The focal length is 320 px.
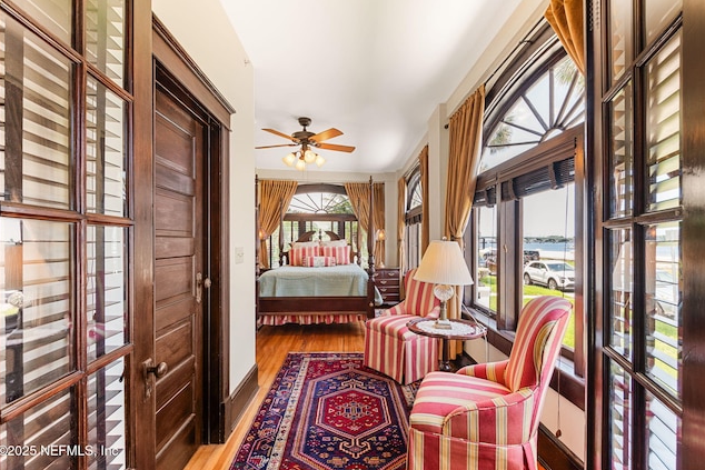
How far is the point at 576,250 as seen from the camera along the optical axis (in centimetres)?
174

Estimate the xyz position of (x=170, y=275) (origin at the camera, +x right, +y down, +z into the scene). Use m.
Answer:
(-0.93, 0.21, 1.63)

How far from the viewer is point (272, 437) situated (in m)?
2.02

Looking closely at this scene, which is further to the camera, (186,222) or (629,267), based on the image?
(186,222)

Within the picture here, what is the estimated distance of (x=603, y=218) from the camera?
827mm

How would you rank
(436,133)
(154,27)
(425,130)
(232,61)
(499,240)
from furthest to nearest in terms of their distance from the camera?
(425,130), (436,133), (499,240), (232,61), (154,27)

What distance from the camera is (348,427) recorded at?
2.14 metres

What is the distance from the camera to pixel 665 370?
619 millimetres

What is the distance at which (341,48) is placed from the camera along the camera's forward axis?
7.64 ft

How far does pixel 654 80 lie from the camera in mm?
641

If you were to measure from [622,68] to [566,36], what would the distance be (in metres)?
0.95

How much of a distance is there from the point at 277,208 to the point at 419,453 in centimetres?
578

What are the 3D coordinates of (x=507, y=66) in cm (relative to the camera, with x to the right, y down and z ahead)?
(110, -120, 227)

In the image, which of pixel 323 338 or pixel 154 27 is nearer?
pixel 154 27

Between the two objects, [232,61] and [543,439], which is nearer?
[543,439]

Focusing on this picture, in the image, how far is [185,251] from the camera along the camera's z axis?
178 cm

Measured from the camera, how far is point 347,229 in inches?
280

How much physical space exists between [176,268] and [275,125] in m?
2.78

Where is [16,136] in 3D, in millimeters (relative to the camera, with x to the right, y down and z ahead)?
(-569, -167, 537)

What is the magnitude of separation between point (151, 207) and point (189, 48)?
111 centimetres

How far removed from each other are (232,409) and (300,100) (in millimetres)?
2802

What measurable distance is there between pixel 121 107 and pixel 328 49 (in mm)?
1933

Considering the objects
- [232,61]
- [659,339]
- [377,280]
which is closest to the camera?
[659,339]
